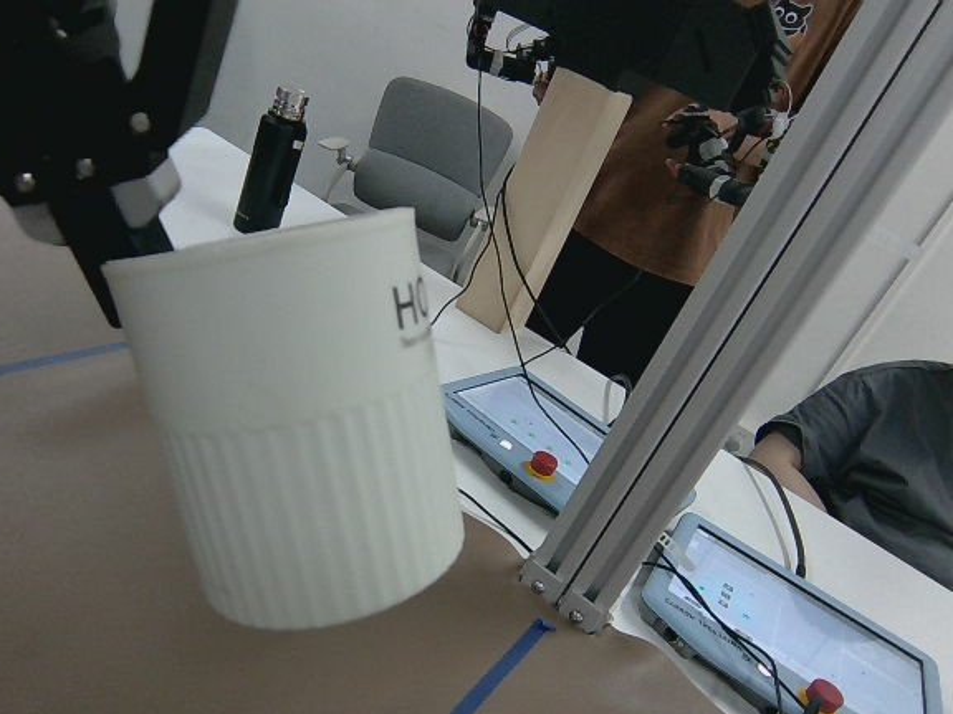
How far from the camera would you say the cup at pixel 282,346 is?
About 18.4 cm.
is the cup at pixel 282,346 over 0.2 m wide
No.
